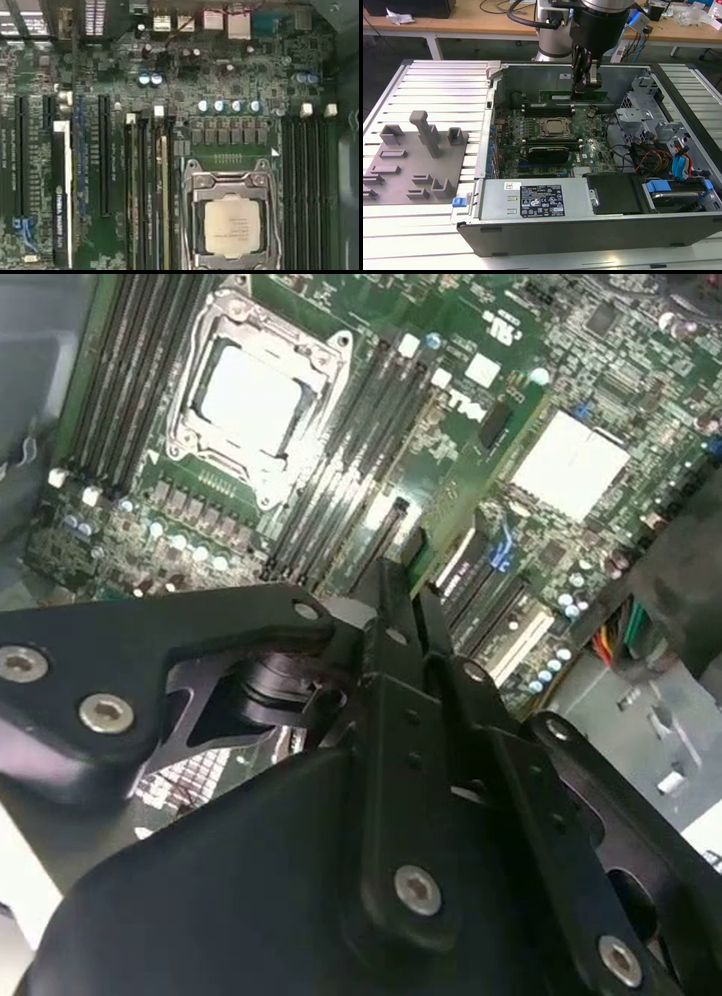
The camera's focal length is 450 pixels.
The socket at column 231, row 227 is farther from the camera than the spot at pixel column 60, row 187 by 8.2 cm.
In camera coordinates, the spot at pixel column 166, row 118 has a depth of 34.2 cm.
The spot at pixel column 275, row 152 appears at a camera distance of 36.2 cm.
The depth of the spot at pixel column 268, row 133 is 36.2 cm.
The spot at pixel column 220, row 239 is at a depth of 33.9 cm.
Relative to the camera, the spot at pixel column 273, row 17 sits at a depth of 35.6 cm.
The camera is separated from the spot at pixel column 74, row 219 by 26.9 cm.
